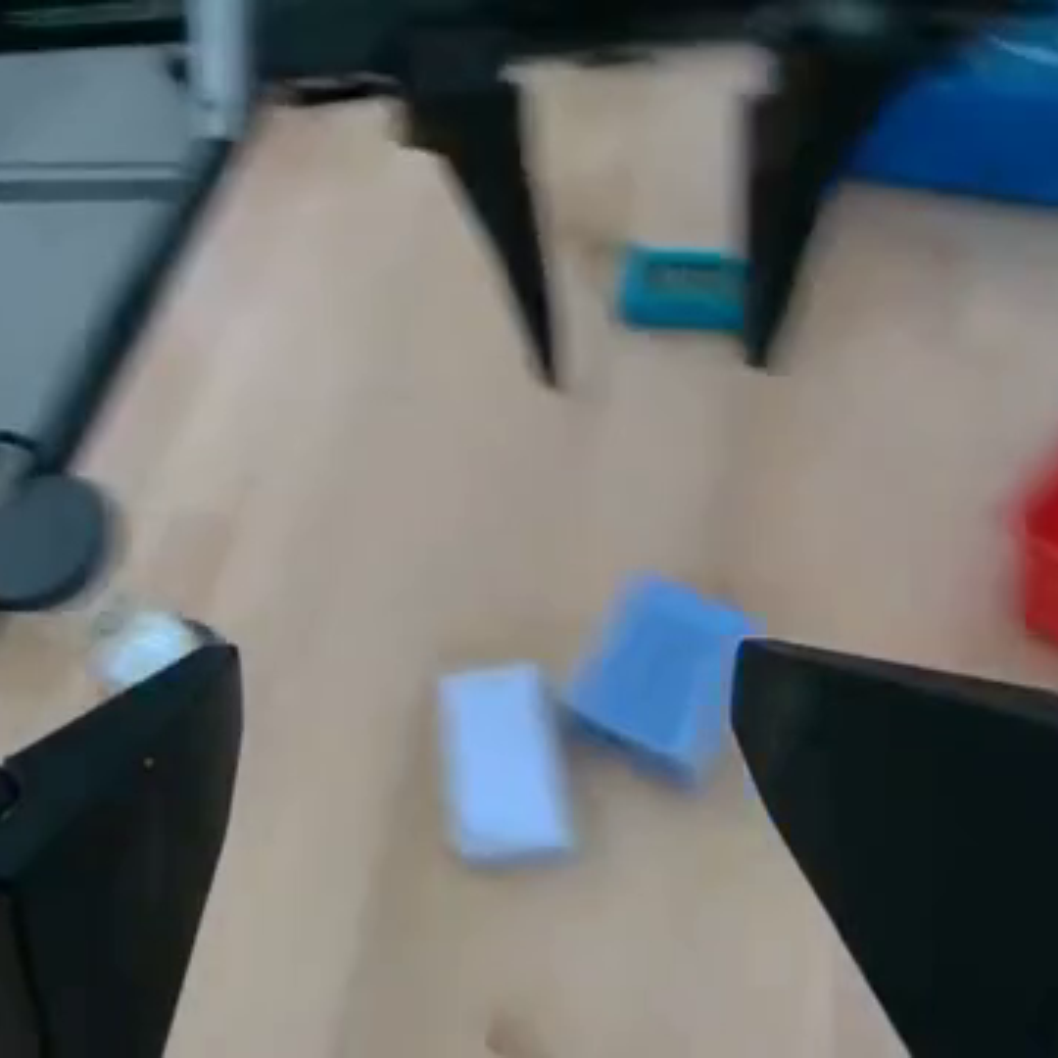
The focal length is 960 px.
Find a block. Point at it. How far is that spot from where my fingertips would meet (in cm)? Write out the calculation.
Where the fingertips would meet: pixel (503, 687), depth: about 10.9 cm
Block: pixel (504, 759), depth: about 30.9 cm
Forward = object depth - fingertip depth = 30.9 - 10.9 = 20.0 cm
Right of the fingertips: about 2.0 cm
Down from the fingertips: about 5.7 cm
Total distance = sqrt(forward^2 + right^2 + down^2) = sqrt(20.0^2 + 2.0^2 + 5.7^2) = 20.9 cm
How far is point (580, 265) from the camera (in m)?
0.450
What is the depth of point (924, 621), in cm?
32.2
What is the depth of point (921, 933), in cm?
7.6
